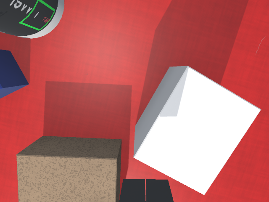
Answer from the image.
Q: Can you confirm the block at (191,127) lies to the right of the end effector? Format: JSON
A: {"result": true}
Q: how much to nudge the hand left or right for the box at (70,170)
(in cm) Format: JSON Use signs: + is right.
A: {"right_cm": -6.1}
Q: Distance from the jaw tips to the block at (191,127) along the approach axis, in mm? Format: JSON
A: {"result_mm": 36}
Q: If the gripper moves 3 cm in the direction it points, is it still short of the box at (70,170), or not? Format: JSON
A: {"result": true}
